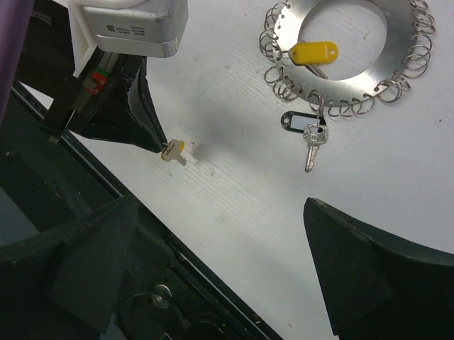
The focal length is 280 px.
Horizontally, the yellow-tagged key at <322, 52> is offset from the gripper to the right.
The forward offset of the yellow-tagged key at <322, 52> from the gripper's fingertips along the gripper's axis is 8.0 inches.
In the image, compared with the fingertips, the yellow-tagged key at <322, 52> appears higher.
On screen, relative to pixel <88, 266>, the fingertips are higher.
